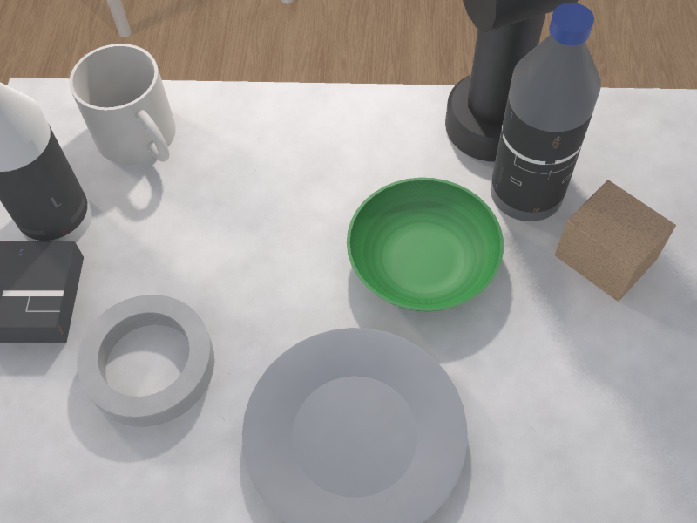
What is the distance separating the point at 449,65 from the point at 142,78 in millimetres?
1129

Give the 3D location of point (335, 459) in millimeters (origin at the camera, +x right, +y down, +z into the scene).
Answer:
(-10, 157, 670)

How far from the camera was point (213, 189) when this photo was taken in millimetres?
811

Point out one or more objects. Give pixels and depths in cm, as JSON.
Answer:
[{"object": "mug", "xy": [118, 86], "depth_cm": 84.3}, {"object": "box", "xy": [613, 240], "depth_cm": 70.2}]

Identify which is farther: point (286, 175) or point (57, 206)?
point (286, 175)

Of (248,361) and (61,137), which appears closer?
(248,361)

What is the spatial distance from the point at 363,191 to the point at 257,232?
10.9 cm

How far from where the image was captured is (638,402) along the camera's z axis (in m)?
0.691

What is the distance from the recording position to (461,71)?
72.48 inches

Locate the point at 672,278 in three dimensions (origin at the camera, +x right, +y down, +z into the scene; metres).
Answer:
(0.287, 0.015, 0.748)

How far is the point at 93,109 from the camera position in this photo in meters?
0.762

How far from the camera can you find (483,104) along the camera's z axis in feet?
2.558

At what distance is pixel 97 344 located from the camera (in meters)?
0.704

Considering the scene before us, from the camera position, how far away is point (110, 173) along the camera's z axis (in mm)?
825

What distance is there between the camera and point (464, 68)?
1.844m

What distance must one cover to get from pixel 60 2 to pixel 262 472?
5.428ft

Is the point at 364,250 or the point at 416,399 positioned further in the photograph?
the point at 364,250

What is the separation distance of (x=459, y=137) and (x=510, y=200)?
8.6cm
